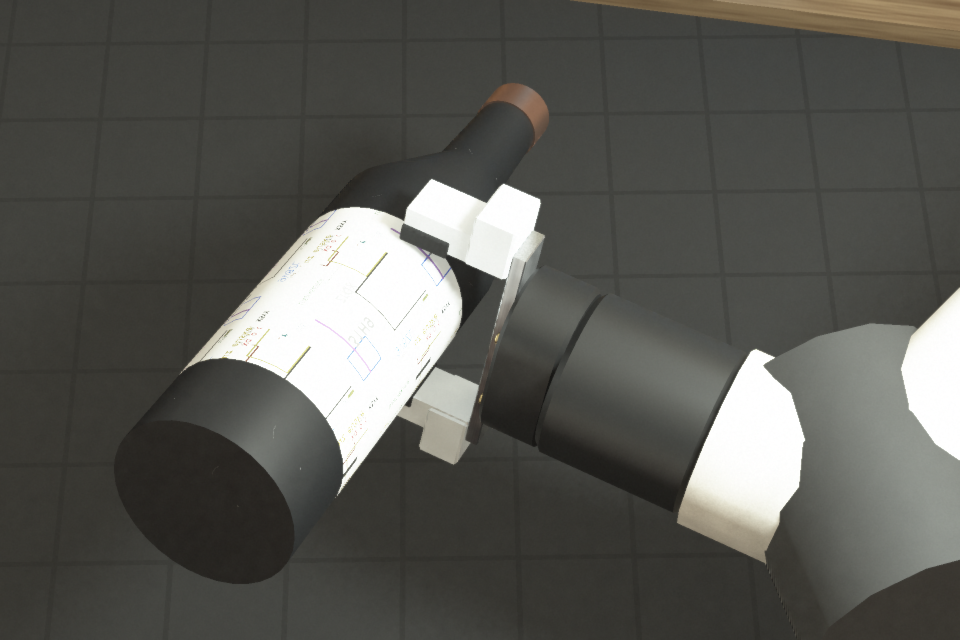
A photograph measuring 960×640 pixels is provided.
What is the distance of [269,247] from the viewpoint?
1.158 metres

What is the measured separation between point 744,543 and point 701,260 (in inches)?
10.84

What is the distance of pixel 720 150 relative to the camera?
3.923 feet

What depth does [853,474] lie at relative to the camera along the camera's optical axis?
870mm

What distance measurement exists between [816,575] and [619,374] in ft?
0.361

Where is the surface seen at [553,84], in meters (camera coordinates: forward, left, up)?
(1.222, -0.039, 0.126)

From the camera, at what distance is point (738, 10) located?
1241 mm

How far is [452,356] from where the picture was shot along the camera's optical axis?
1.120m

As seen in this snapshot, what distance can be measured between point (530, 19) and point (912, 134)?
0.707ft

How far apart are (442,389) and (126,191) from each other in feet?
0.915

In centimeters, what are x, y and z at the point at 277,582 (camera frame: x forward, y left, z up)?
(104.8, 9.3, -12.0)

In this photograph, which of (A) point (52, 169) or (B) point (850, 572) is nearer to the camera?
(B) point (850, 572)

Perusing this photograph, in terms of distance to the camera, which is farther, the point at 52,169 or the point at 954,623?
the point at 52,169

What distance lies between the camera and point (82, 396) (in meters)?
1.106

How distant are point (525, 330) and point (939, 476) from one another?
0.171 m

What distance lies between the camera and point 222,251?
1157 mm

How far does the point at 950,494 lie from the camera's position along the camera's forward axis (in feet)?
2.824

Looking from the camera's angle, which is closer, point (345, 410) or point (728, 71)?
point (345, 410)

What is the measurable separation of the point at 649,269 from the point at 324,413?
0.336 m

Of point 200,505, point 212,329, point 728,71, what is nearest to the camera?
point 200,505

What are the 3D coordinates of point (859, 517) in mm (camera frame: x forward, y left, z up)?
(862, -143, -74)

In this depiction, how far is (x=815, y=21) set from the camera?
1238 mm

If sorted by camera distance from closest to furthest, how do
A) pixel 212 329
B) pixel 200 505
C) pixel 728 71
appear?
pixel 200 505
pixel 212 329
pixel 728 71
